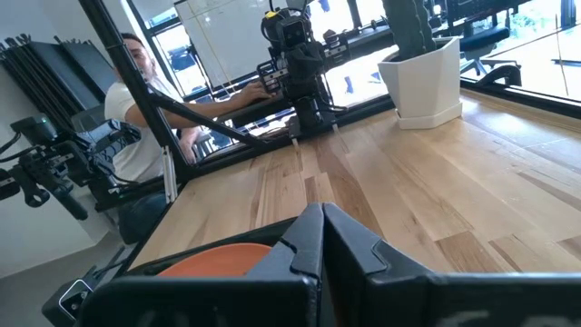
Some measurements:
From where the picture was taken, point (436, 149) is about 48 cm away.
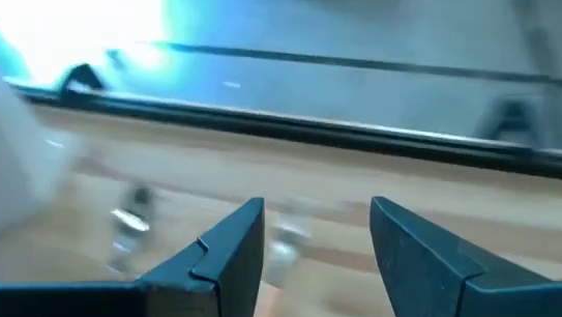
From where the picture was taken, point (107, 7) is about 258 cm away.
